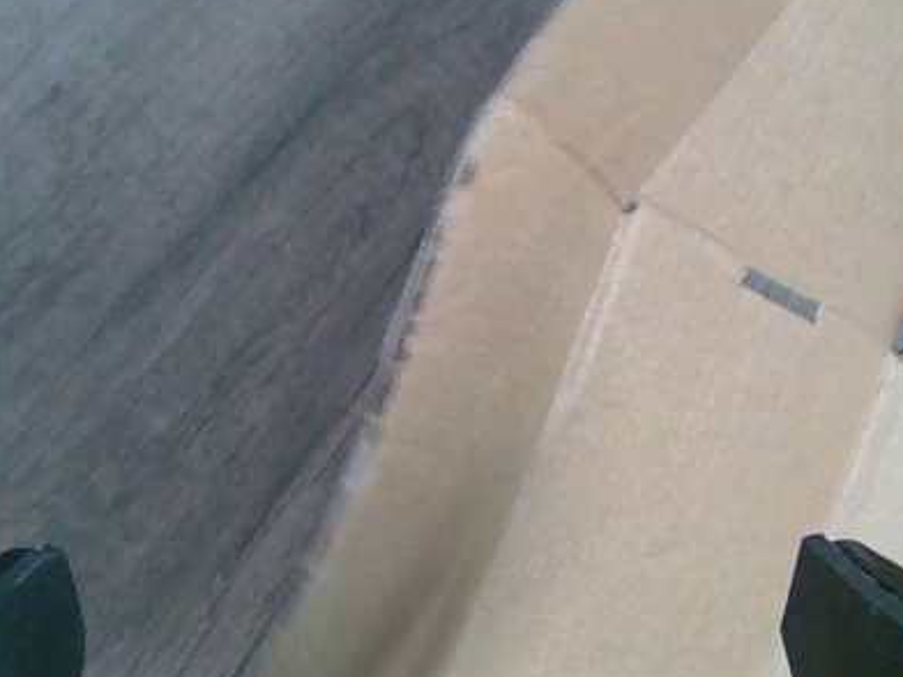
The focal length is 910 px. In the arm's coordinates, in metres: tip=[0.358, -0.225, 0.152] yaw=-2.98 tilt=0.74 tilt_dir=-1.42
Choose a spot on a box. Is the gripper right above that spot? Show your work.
Box: at (724, 171)
Spot straight below the gripper: (427, 575)
Error right in the picture ≈ 0.047 m
Error up in the picture ≈ 0.062 m
Picture right, in the arm's axes = (cos(yaw), sin(yaw)) = (cos(-2.98), sin(-2.98)) = (-0.987, -0.161)
Picture up, in the arm's axes = (-sin(yaw), cos(yaw)) = (0.161, -0.987)
Move = error right × picture right + error up × picture up = 0.047 × (-0.987, -0.161) + 0.062 × (0.161, -0.987) = (-0.036, -0.069) m
Goal = tip + move = (0.358, -0.225) + (-0.036, -0.069) = (0.322, -0.294) m
Length of the move = √((-0.036)² + (-0.069)²) = 0.078 m
Lined up (within 0.02 m)? 0.078 ≥ 0.02, so no
